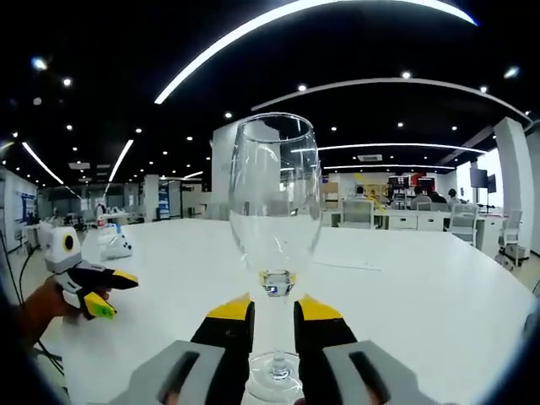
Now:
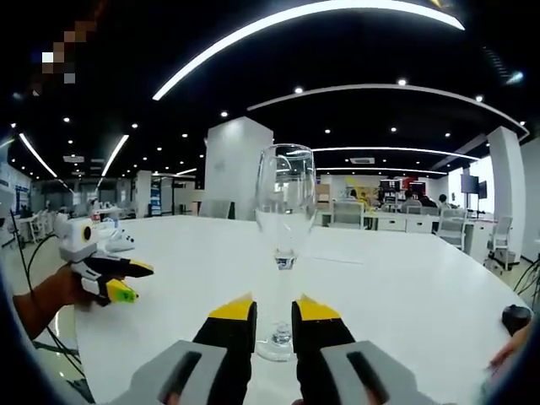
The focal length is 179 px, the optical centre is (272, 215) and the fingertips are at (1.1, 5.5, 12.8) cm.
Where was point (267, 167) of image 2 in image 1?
[249, 161]
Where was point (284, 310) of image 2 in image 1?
[280, 338]
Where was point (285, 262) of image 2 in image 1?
[276, 290]
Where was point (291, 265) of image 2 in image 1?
[287, 291]
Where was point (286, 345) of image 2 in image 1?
[283, 380]
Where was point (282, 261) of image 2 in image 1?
[271, 288]
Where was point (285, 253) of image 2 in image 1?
[277, 275]
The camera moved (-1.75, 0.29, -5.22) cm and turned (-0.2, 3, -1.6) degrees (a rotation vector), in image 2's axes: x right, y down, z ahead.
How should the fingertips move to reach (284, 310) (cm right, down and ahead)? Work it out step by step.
Same point in image 1: (280, 338)
Lens distortion: too large to triangulate
Depth ≈ 25.3 cm
Right of the camera ≈ 2.0 cm
Down from the camera ≈ 14.9 cm
From the fingertips = (right, down, depth) − fingertips = (2.0, 14.9, 25.3) − (1.1, 5.5, 12.8) = (0.9, 9.4, 12.5) cm
Would closing now pinch that exact spot? no
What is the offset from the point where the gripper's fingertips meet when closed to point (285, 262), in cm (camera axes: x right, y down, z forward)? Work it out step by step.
Same point in image 1: (276, 290)
Lens distortion: small
Without the rotation = (276, 290) rotated by (0.2, -3, 1.6) degrees = (265, 289)
Shift in y = 289 − 262 = 27 px
Pixels from centre = 289 − 215 = 74 px
Depth = (focal length × move down − pixels from centre × move ahead) ÷ shift = (179 × 0.29 − 74 × (-5.22)) ÷ 27 = (51.91 − (-386.28)) ÷ 27 = 438.19 ÷ 27 = 16.2 cm
Right of the camera = (x − centre x) × depth ÷ focal length = (285 − 272) × 16.2 ÷ 179 = 1.2 cm
Down from the camera = (y − centre y) × depth ÷ focal length = (262 − 215) × 16.2 ÷ 179 = 4.3 cm
From the fingertips = (right, down, depth) − fingertips = (1.2, 4.3, 16.2) − (1.1, 5.5, 12.8) = (0.1, -1.2, 3.4) cm
Would closing now pinch that exact spot? no
